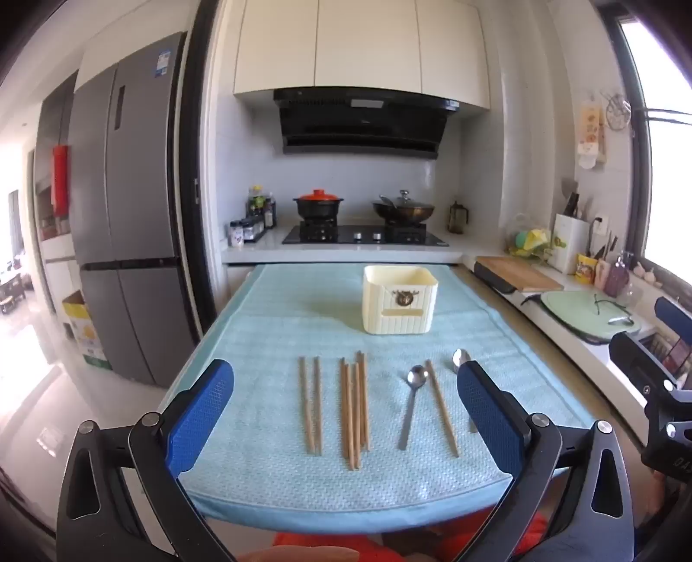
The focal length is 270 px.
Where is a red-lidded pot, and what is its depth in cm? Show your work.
Location: (318, 205)
Edges: (297, 204), (339, 204)
Apparent size = 339 - 297 = 42 px
Real size ≈ 20.1 cm
Depth = focal length * real size / apparent size = 270 * 20.1 / 42 = 129.2 cm
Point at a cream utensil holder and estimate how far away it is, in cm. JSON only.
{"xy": [400, 295], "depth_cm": 56.5}
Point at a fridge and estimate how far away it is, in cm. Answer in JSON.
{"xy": [123, 221], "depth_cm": 88.4}
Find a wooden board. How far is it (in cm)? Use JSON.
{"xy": [524, 278], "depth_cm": 74.3}
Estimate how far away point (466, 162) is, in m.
1.345
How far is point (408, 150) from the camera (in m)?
1.331
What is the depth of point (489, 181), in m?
1.134
